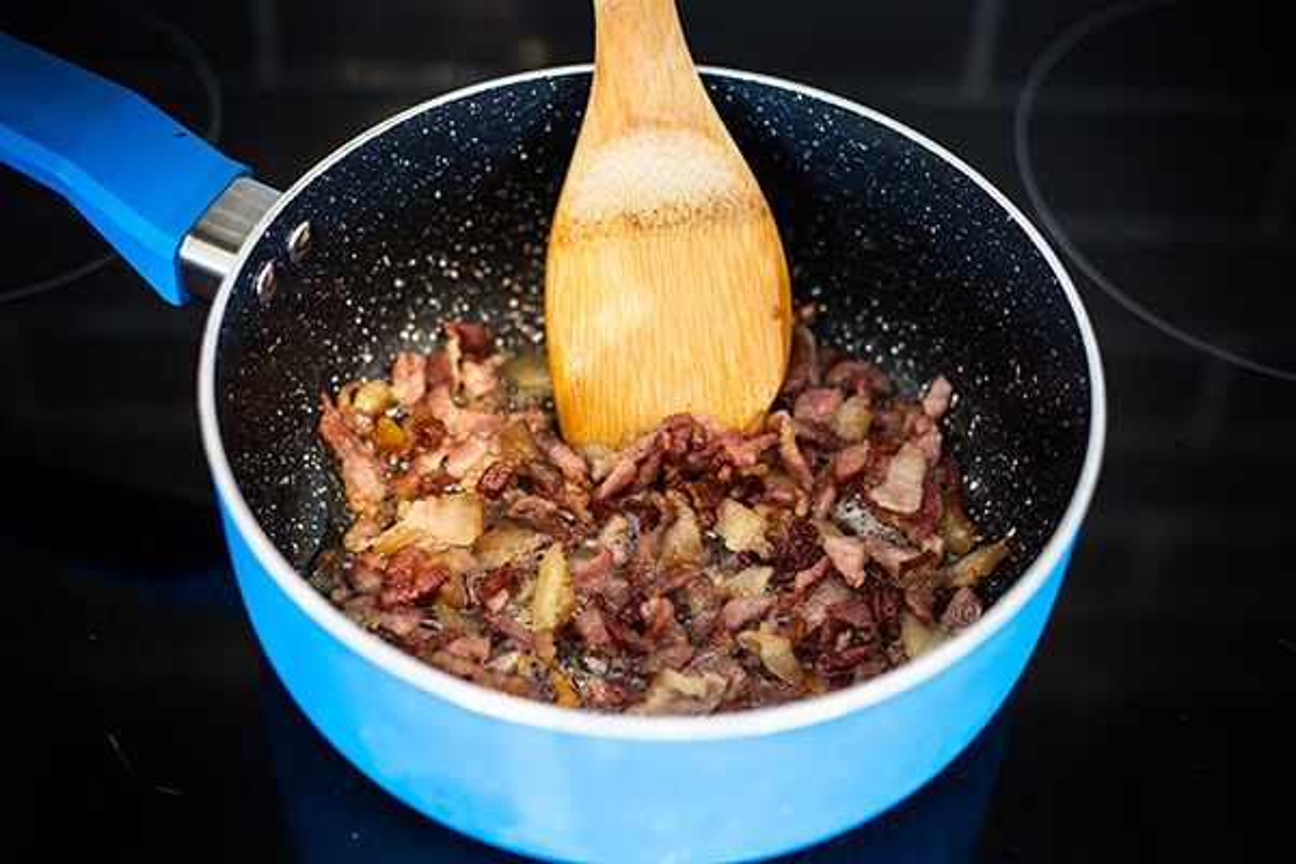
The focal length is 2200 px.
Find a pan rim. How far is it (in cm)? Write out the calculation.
Position in the image: (646, 724)
Endpoints: (212, 478), (1081, 517)
Span in pixels = sqrt((1081 - 212)^2 + (517 - 478)^2) = 870 px
Physical span ≈ 17.3 cm
Depth = focal length * physical span / span in pixels = 2200 * 17.3 / 870 = 43.7 cm
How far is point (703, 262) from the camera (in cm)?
56.9
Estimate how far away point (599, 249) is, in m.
0.566
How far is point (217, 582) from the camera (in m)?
0.543
